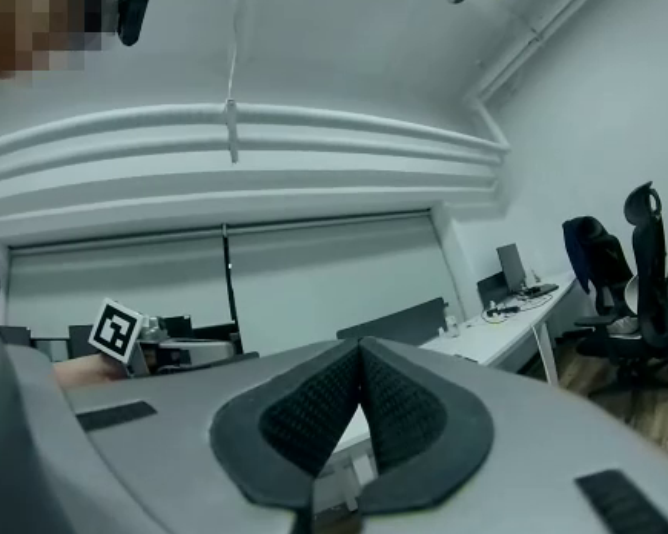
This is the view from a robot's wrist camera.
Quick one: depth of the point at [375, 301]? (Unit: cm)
About 169.9 centimeters.

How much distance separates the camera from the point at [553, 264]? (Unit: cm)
About 184.5 centimeters.

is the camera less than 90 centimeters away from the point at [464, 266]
No.

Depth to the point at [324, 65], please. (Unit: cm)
About 174.1 centimeters.

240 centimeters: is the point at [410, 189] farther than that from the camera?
No.

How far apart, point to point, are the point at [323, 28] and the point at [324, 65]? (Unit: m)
About 0.377 meters.

